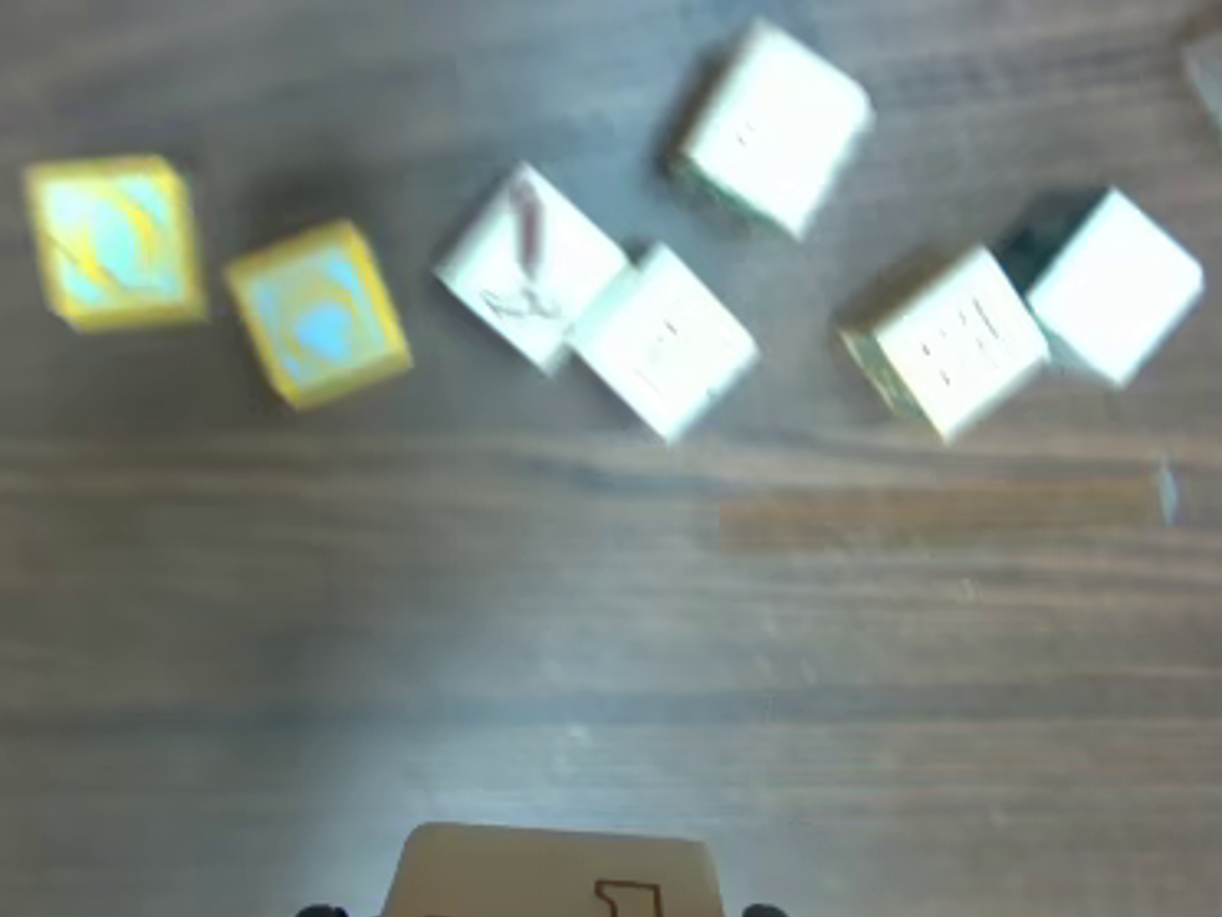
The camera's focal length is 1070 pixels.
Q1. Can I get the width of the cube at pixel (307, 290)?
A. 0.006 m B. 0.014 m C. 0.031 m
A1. C

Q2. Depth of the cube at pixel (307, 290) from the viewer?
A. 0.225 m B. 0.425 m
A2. A

